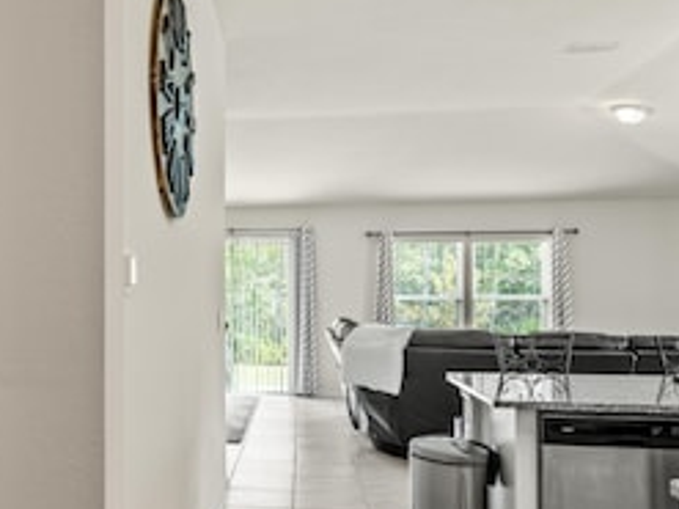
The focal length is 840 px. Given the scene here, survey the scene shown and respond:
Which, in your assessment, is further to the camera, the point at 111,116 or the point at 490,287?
the point at 490,287

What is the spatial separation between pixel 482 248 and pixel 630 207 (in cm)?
168

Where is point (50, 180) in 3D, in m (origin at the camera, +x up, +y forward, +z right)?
(0.12, 1.30, -0.47)

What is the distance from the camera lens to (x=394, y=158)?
9097 mm

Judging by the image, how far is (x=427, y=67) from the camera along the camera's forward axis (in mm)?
6150

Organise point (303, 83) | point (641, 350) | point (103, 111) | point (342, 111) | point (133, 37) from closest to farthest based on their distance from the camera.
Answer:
1. point (103, 111)
2. point (133, 37)
3. point (641, 350)
4. point (303, 83)
5. point (342, 111)

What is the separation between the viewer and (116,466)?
1.36 meters

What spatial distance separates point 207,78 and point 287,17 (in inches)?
37.0

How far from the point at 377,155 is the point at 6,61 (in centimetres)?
777

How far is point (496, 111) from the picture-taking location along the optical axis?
8270 mm

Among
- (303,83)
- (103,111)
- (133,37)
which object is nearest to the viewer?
(103,111)

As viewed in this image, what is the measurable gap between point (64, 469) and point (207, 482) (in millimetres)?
2899

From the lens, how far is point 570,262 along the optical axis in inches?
414

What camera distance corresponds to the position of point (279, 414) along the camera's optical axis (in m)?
8.70

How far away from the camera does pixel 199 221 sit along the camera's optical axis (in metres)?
3.73

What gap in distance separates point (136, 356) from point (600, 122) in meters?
7.14

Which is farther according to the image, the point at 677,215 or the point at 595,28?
the point at 677,215

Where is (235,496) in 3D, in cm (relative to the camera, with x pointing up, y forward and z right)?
(-150, 511, -66)

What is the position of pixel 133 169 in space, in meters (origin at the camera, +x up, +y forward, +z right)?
(0.23, 2.18, -0.55)

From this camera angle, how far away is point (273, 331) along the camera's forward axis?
10.4 metres

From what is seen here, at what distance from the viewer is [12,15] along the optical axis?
51.3 inches

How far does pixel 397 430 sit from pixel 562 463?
322 cm

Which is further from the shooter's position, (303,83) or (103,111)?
(303,83)
